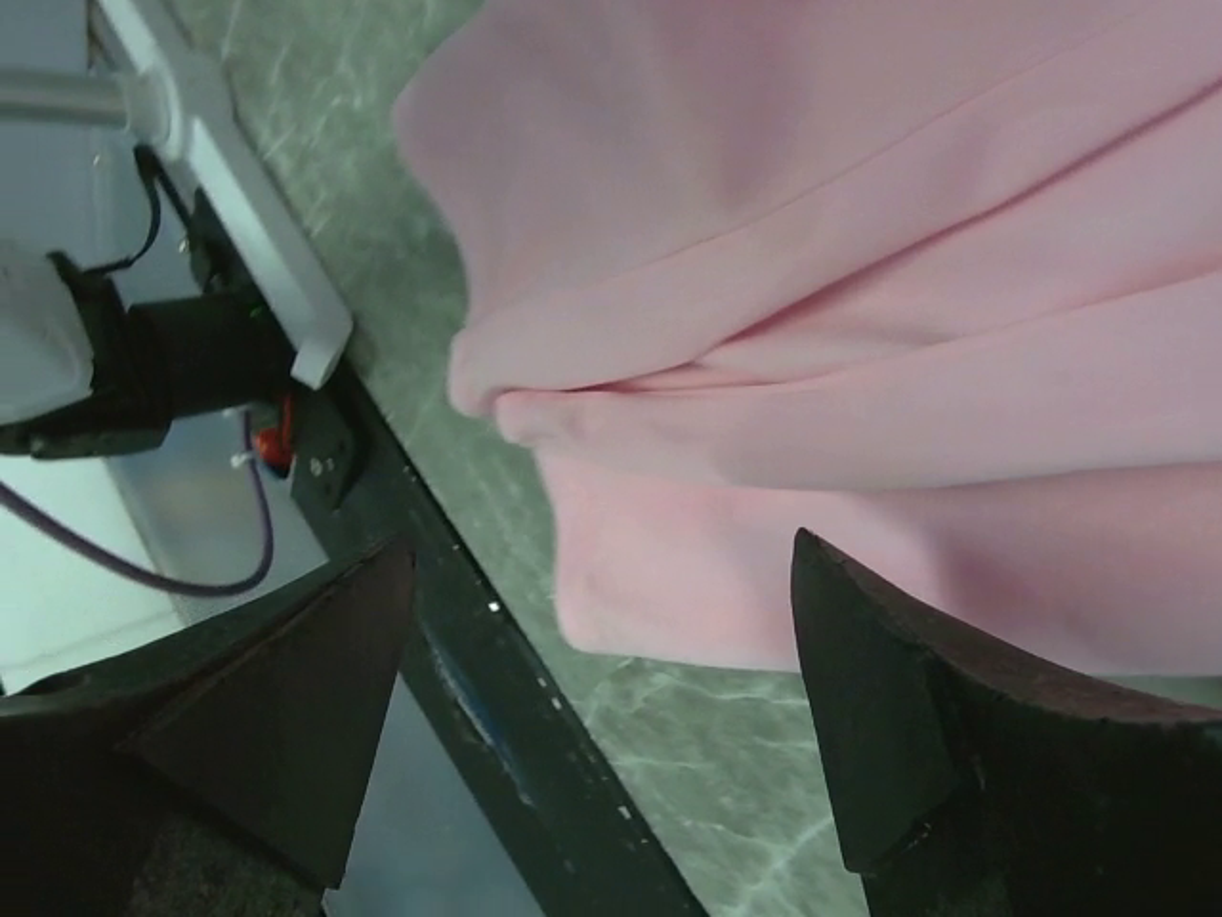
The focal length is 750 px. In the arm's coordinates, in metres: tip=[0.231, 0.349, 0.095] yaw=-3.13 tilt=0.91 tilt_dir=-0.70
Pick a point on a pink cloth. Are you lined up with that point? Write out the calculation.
Pink cloth: pixel (860, 272)
Going straight down, the gripper lands at: (814, 452)
Gap right in the picture ≈ 0.009 m
Gap up in the picture ≈ 0.049 m
Picture right, in the arm's axes = (cos(yaw), sin(yaw)) = (cos(-3.13), sin(-3.13)) = (-1.000, -0.012)
Picture up, in the arm's axes = (-sin(yaw), cos(yaw)) = (0.012, -1.000)
Move = gap right · picture right + gap up · picture up = 0.009 · (-1.000, -0.012) + 0.049 · (0.012, -1.000) = (-0.008, -0.049) m
Goal = tip + move = (0.231, 0.349) + (-0.008, -0.049) = (0.223, 0.300) m
Length of the move = √((-0.008)² + (-0.049)²) = 0.050 m
Lined up (within 0.02 m)? 0.050 ≥ 0.02, so no
